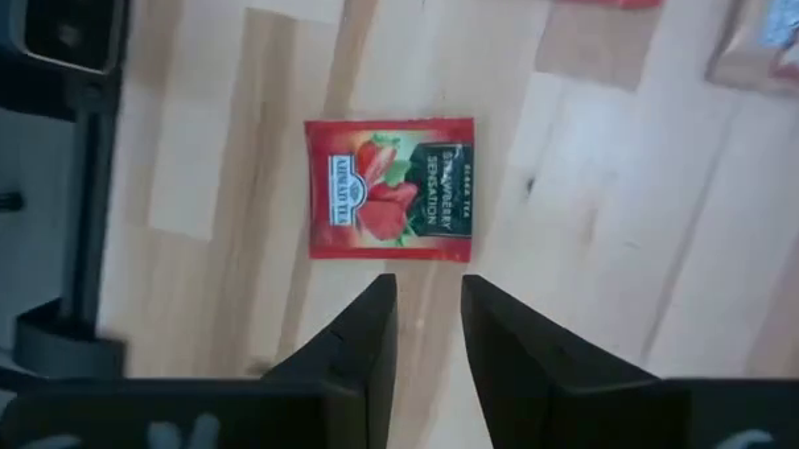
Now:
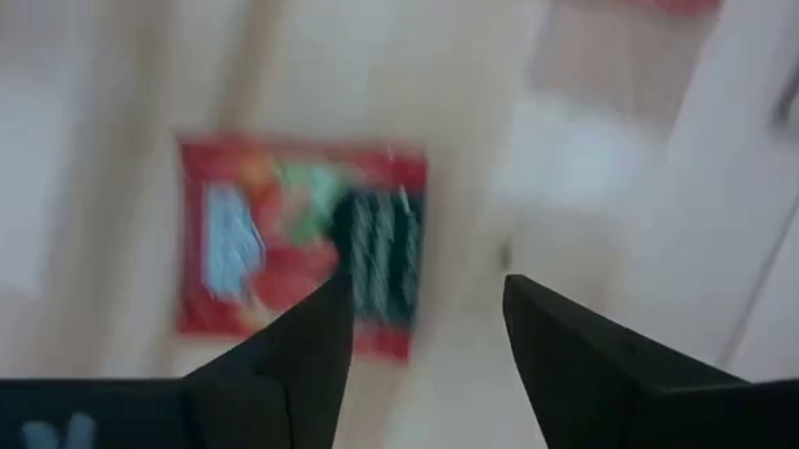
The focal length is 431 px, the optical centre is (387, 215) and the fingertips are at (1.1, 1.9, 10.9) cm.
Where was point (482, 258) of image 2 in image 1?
[514, 187]
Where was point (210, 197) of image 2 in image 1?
[330, 160]
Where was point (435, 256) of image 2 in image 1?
[483, 188]
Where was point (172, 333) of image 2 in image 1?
[309, 256]
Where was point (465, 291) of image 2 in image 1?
[505, 211]
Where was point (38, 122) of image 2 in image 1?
[209, 121]
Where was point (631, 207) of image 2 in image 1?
[612, 147]
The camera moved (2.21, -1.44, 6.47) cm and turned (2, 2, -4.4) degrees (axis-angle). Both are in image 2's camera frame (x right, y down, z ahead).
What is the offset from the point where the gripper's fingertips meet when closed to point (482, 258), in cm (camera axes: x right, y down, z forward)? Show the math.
In image 1: (514, 187)
Lens distortion: small
Corrected for the turn = (514, 187) rotated by (-2, -2, 4.4) degrees = (499, 211)
Parallax in y = 211 - 258 = -47 px
Pixels from centre = 211 - 215 = -4 px
Depth = (focal length · move down - pixels from centre · move ahead) / parallax = (431 · (-1.44) - (-4) · 6.47) / (-47) = (-620.64 - (-25.88)) / (-47) = -594.76 / (-47) = 12.7 cm
Right of the camera = (x - centre x) · depth / focal length = (482 - 387) · 12.7 / 431 = 2.8 cm
Down from the camera = (y - centre y) · depth / focal length = (258 - 215) · 12.7 / 431 = 1.3 cm
From the fingertips = (right, down, depth) - fingertips = (2.8, 1.3, 12.7) - (1.1, 1.9, 10.9) = (1.7, -0.6, 1.8) cm
Between the fingers? no
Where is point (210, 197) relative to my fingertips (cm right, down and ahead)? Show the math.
In image 1: (330, 160)
Lens distortion: small
Corrected for the turn = (330, 160) rotated by (-2, -2, 4.4) degrees = (319, 170)
Parallax in x = 319 - 210 = 109 px
Pixels from centre = 319 - 387 = -68 px
Depth = (focal length · move right - pixels from centre · move ahead) / parallax = (431 · 2.21 - (-68) · 6.47) / 109 = (952.51 - (-439.96)) / 109 = 1392.47 / 109 = 12.8 cm
Right of the camera = (x - centre x) · depth / focal length = (210 - 387) · 12.8 / 431 = -5.3 cm
Down from the camera = (y - centre y) · depth / focal length = (197 - 215) · 12.8 / 431 = -0.5 cm
From the fingertips = (right, down, depth) - fingertips = (-5.3, -0.5, 12.8) - (1.1, 1.9, 10.9) = (-6.4, -2.4, 1.9) cm
Between the fingers? no
